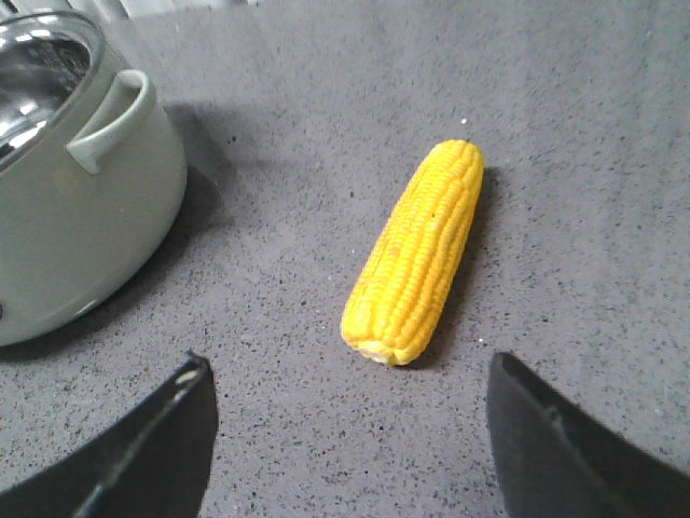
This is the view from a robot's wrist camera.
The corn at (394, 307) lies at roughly 28cm from the camera.
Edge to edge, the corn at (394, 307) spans 5cm.
